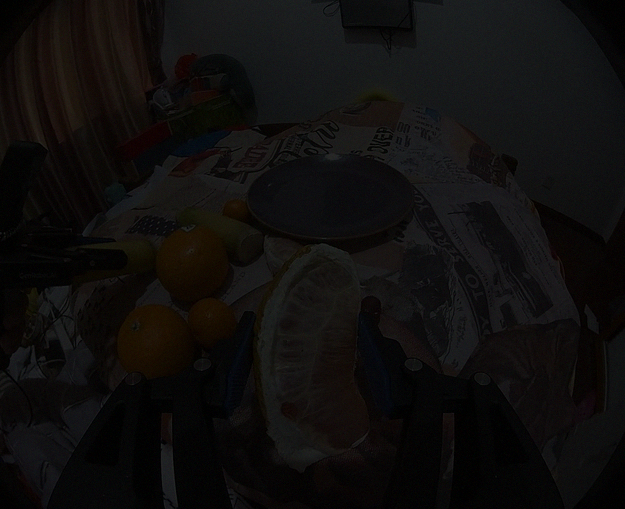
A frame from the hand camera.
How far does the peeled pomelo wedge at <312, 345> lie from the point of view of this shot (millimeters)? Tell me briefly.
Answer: Close to 98 mm.
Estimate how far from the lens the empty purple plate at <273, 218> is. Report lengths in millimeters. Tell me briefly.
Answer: Close to 243 mm.
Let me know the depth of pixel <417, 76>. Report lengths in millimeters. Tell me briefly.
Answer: 958 mm or so.
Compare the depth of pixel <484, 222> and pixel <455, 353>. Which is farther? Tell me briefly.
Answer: Probably pixel <484, 222>.
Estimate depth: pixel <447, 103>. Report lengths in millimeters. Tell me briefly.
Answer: The camera is 988 mm from pixel <447, 103>.
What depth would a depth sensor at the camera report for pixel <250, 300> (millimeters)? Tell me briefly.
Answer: 189 mm or so.
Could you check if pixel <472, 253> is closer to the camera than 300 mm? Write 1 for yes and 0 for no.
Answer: 1
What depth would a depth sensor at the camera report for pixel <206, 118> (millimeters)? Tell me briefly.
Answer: It's 1290 mm away.
